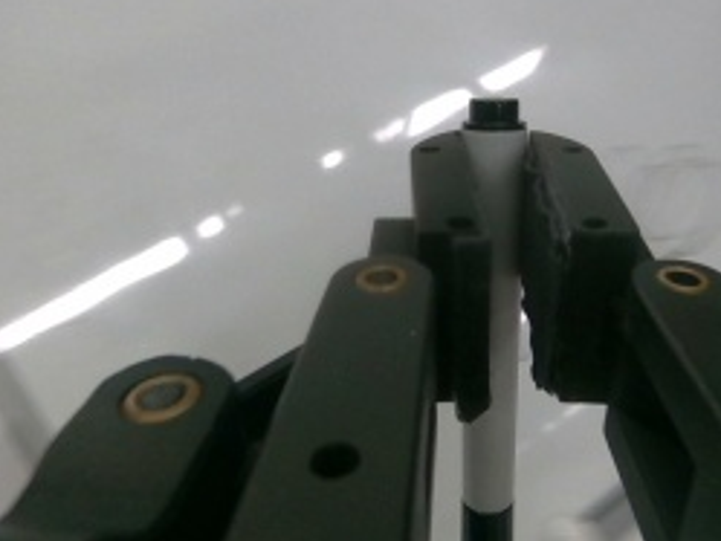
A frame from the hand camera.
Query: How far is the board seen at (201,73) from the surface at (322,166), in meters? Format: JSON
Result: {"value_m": 0.045}
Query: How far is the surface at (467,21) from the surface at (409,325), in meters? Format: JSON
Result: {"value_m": 0.172}
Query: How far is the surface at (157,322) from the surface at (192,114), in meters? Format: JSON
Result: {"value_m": 0.062}
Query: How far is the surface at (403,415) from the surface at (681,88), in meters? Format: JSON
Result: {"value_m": 0.225}
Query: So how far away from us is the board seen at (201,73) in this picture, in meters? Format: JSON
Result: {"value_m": 0.197}
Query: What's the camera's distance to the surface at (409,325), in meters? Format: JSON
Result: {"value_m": 0.072}
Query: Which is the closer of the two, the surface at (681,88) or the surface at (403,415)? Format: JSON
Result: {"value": "surface at (403,415)"}
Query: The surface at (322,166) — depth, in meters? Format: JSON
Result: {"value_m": 0.202}
